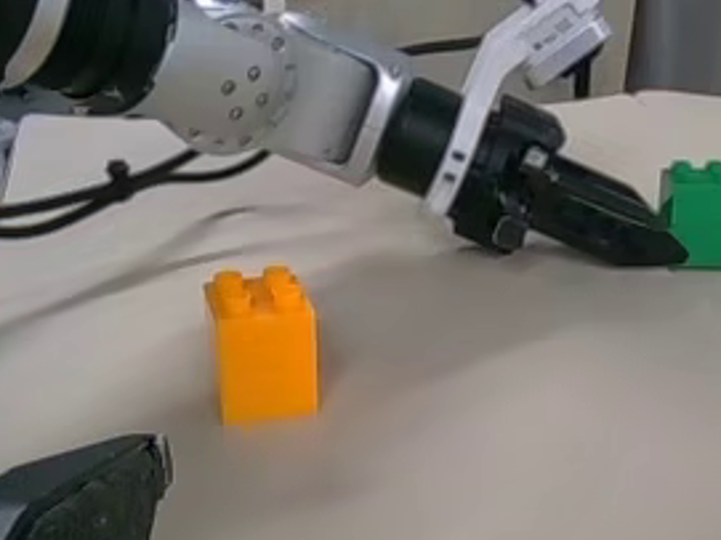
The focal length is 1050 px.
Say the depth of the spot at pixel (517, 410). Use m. 0.352 m
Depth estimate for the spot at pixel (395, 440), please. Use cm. 33.5 cm
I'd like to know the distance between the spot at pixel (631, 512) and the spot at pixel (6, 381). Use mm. 214 mm
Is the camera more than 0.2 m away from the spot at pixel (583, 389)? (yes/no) yes
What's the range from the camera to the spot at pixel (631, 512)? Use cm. 29.7 cm
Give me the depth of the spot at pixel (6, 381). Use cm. 36.9 cm
